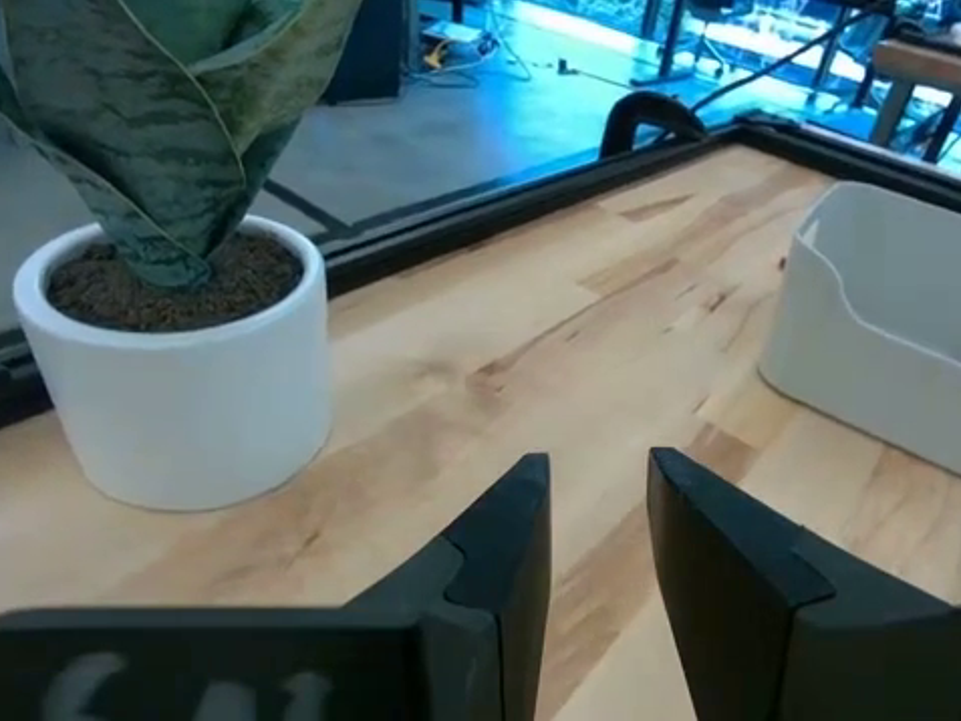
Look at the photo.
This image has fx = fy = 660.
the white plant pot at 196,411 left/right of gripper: left
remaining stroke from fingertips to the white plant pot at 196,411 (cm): 9.0
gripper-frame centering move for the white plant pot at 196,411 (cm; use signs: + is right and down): (-11.8, 2.8)
